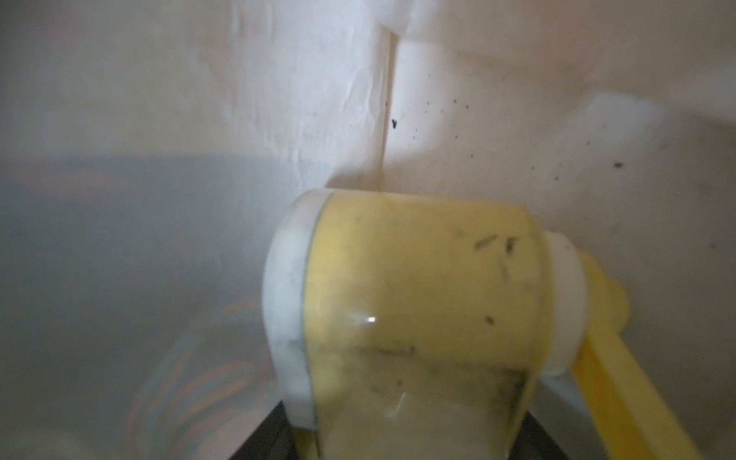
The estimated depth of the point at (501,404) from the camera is 5.8 centimeters.
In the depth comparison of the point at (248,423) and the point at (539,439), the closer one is the point at (539,439).
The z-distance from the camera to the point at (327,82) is 7.6 centimeters.
